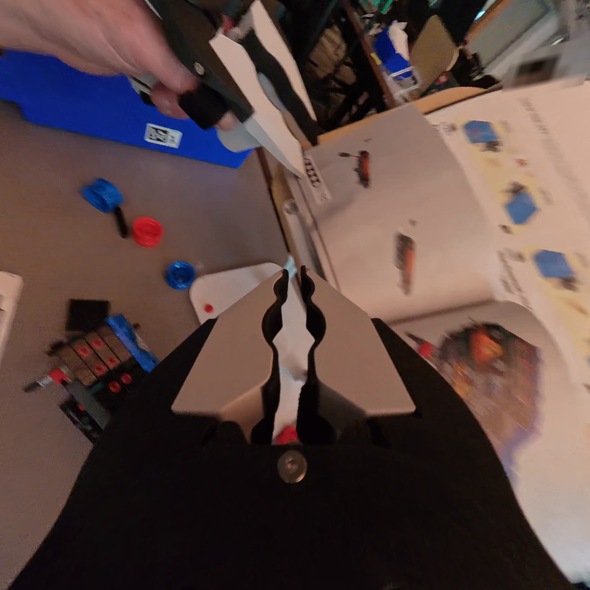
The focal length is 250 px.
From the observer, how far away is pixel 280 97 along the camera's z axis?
8.16 inches

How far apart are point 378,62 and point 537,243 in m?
2.08

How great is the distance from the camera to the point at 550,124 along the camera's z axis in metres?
0.22

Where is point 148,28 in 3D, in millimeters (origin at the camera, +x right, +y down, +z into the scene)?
(-85, -155, 144)

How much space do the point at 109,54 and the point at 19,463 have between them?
303mm

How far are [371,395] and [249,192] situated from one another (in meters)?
0.45

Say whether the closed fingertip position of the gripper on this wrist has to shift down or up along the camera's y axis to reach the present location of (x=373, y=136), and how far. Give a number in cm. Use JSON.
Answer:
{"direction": "up", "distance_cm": 12.2}

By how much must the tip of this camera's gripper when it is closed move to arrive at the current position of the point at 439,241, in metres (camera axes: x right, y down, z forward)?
(0.109, -0.025, 0.036)

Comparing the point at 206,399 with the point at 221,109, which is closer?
the point at 206,399

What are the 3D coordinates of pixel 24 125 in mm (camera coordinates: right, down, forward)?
(-300, -188, 274)

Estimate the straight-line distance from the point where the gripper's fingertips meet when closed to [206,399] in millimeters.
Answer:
100

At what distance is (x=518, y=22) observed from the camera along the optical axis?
454.0 cm

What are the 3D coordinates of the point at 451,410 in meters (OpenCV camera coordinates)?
(0.040, 0.030, 0.064)

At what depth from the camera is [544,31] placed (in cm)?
450.9

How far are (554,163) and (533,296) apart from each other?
0.404 feet

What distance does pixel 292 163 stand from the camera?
202 mm

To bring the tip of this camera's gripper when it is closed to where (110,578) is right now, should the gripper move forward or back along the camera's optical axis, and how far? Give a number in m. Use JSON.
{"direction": "back", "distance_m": 0.116}

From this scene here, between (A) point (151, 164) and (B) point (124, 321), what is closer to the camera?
(B) point (124, 321)

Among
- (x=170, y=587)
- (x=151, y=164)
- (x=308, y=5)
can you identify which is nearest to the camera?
(x=170, y=587)

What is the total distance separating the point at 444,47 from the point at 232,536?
210.5 centimetres

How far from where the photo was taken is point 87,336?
0.576ft

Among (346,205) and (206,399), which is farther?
(346,205)

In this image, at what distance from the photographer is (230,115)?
18.1cm

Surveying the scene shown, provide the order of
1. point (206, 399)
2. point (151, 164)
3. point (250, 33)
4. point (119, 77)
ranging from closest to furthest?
point (206, 399)
point (250, 33)
point (119, 77)
point (151, 164)

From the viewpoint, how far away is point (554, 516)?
5.91 inches

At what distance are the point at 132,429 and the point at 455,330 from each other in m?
0.18

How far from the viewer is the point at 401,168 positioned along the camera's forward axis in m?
0.20
